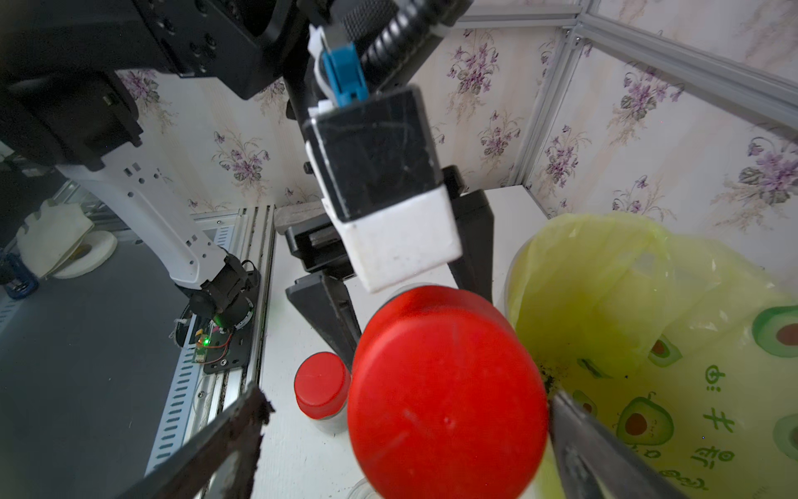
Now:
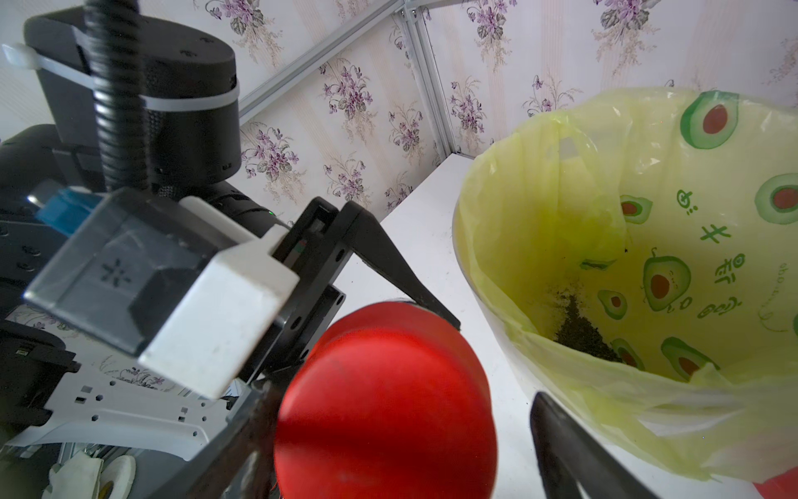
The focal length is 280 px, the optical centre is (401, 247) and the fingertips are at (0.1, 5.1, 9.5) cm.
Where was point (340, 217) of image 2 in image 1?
[469, 197]
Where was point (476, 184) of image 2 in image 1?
[553, 237]
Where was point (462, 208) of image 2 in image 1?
[531, 248]
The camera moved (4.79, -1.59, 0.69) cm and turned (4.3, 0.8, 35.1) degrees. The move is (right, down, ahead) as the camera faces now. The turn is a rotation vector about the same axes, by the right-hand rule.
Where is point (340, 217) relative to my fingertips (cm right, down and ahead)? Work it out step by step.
Same point in image 1: (469, 197)
Lens distortion: small
Corrected for the turn = (469, 197) rotated by (-4.3, -0.8, -35.1) degrees = (430, 189)
Shift in x = 430 - 340 = 90 px
Pixels from centre = 430 - 401 = 29 px
Depth = (focal length · move right - pixels from centre · move ahead) / shift = (280 · 4.79 - 29 · 0.69) / 90 = (1341.2 - 20.01) / 90 = 1321.19 / 90 = 14.7 cm
Right of the camera = (x - centre x) · depth / focal length = (340 - 401) · 14.7 / 280 = -3.2 cm
Down from the camera = (y - centre y) · depth / focal length = (217 - 247) · 14.7 / 280 = -1.6 cm
Offset = (right, down, depth) - fingertips = (-3.2, -1.6, 14.7) - (0.1, 5.1, 9.5) = (-3.3, -6.7, 5.2) cm
Between the fingers? no
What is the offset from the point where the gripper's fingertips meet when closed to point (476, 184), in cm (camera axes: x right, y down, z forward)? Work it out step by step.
Same point in image 1: (553, 237)
Lens distortion: small
Corrected for the turn = (553, 237) rotated by (-4.3, -0.8, -35.1) degrees = (520, 174)
Shift in x = 520 - 476 = 44 px
Pixels from centre = 520 - 401 = 119 px
Depth = (focal length · move right - pixels from centre · move ahead) / shift = (280 · 4.79 - 119 · 0.69) / 44 = (1341.2 - 82.11) / 44 = 1259.09 / 44 = 28.6 cm
Right of the camera ≈ 7.6 cm
Down from the camera ≈ -6.0 cm
Offset = (right, down, depth) - fingertips = (7.6, -6.0, 28.6) - (0.1, 5.1, 9.5) = (7.5, -11.1, 19.1) cm
Between the fingers? no
